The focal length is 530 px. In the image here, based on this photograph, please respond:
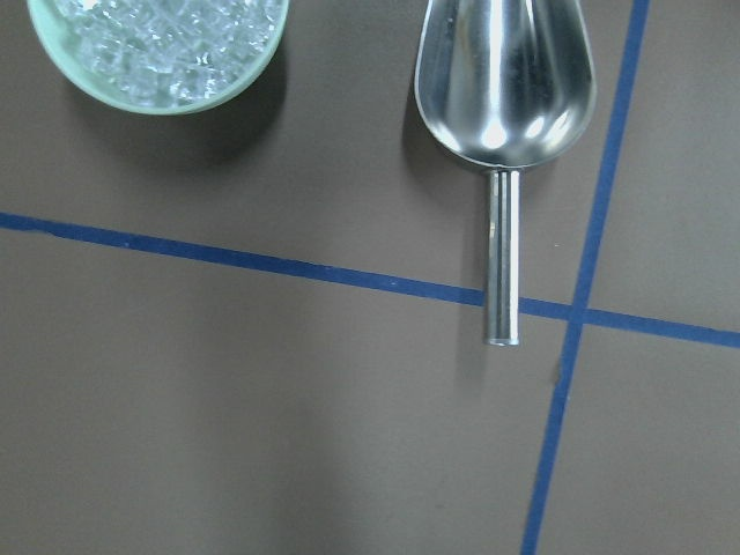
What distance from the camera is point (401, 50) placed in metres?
0.328

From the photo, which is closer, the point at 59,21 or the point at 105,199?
the point at 59,21

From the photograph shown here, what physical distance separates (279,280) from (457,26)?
0.183 meters

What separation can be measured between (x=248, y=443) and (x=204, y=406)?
3.7cm

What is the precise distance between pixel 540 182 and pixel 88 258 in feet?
0.944

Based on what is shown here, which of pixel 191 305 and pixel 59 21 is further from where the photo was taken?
pixel 191 305

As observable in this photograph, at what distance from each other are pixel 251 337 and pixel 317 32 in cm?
19.3

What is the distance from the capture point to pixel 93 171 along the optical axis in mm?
333

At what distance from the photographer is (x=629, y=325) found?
13.34 inches

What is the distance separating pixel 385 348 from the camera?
34.0 cm

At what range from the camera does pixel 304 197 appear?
1.095 ft

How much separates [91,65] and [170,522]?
28.1cm

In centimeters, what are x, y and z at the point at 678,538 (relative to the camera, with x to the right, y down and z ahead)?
(20.1, 17.2, 34.8)

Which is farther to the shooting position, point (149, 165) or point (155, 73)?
point (149, 165)

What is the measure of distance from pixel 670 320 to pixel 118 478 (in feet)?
1.207

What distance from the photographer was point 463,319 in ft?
1.112

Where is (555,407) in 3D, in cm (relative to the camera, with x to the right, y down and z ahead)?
(11.8, 8.4, 34.2)

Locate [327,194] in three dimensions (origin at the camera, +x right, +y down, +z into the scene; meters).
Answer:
(-0.027, -0.051, 0.334)

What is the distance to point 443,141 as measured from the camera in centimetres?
28.8

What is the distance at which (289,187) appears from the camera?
1.094 feet

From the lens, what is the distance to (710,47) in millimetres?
328
